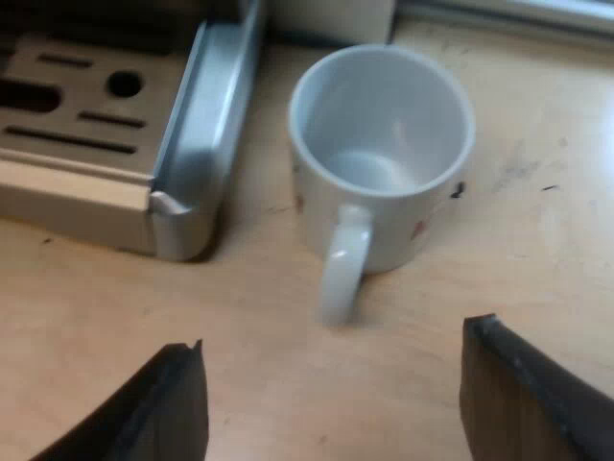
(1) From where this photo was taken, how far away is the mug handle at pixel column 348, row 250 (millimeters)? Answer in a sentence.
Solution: From the lens, the mug handle at pixel column 348, row 250 is about 244 millimeters away.
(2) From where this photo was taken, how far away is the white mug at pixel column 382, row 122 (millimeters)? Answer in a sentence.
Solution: From the lens, the white mug at pixel column 382, row 122 is about 314 millimeters away.
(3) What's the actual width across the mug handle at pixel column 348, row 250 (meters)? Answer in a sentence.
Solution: The width across the mug handle at pixel column 348, row 250 works out to 0.016 meters.
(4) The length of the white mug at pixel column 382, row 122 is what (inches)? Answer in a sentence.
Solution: The estimated length of the white mug at pixel column 382, row 122 is 4.5 inches.
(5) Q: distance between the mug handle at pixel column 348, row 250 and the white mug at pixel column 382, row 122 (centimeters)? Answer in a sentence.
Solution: The 3D distance between the mug handle at pixel column 348, row 250 and the white mug at pixel column 382, row 122 comes to 9.9 centimeters.
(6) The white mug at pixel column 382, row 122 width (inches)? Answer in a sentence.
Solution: To grasp the white mug at pixel column 382, row 122, the gripper must open about 3.0 inches.
